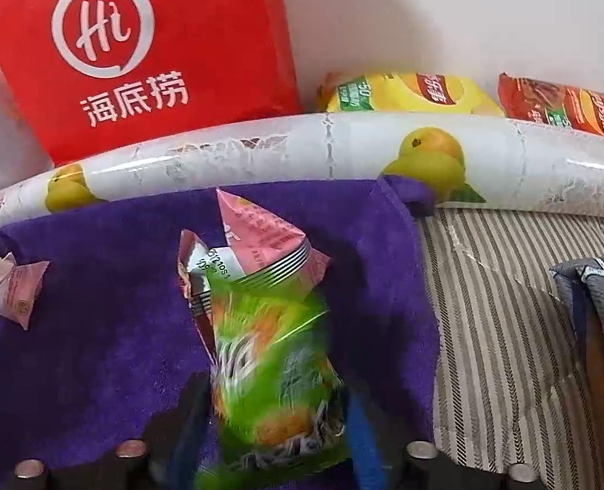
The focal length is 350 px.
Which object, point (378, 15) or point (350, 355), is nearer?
point (350, 355)

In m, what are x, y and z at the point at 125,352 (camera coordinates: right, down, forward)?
(-0.098, 0.058, 0.171)

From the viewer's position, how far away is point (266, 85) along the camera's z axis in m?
0.221

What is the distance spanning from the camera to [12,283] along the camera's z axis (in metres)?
0.190

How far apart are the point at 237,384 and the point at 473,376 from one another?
0.119m

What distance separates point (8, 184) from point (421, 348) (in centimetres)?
37.3

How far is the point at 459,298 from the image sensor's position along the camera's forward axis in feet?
0.600

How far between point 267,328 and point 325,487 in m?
0.072

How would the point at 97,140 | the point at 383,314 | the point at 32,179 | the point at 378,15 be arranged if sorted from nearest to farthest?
the point at 383,314 → the point at 32,179 → the point at 97,140 → the point at 378,15

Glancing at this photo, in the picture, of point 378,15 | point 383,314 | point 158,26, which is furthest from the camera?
point 378,15

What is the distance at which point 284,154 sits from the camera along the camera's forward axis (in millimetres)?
199

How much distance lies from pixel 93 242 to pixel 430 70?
13.48 inches

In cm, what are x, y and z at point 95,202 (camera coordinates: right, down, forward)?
(-14.6, -3.5, 21.9)

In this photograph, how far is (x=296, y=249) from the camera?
0.460ft

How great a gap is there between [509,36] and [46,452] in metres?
0.503

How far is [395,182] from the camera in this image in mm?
190

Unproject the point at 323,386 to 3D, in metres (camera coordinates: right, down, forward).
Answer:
(0.007, 0.044, 0.103)

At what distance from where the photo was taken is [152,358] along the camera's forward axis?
0.548ft

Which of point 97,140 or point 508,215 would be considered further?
point 97,140

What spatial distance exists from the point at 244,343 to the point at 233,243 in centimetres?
5.0

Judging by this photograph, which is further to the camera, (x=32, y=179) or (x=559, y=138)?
(x=32, y=179)

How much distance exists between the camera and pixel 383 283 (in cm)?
16.2

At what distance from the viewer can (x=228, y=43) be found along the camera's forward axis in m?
0.197
